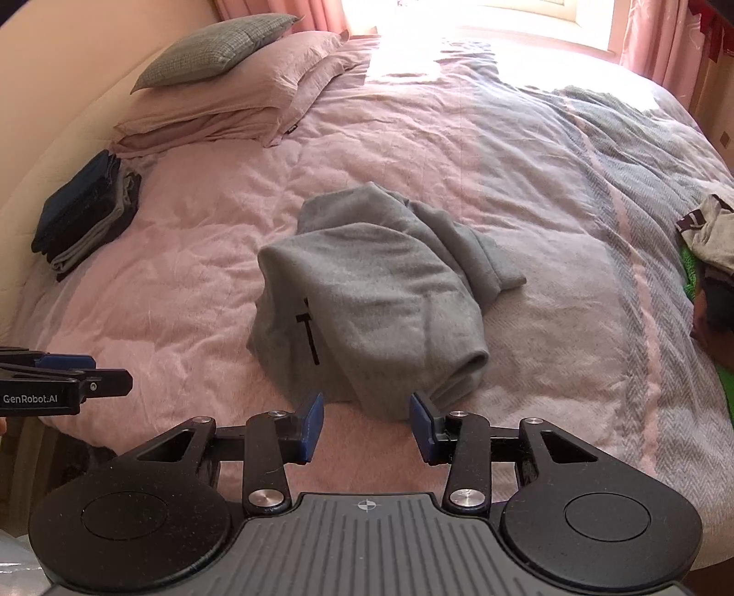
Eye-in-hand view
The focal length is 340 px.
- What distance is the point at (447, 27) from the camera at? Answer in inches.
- 42.4 in, roughly.
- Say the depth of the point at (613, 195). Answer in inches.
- Around 20.4 in.
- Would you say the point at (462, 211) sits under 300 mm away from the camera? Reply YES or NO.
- NO
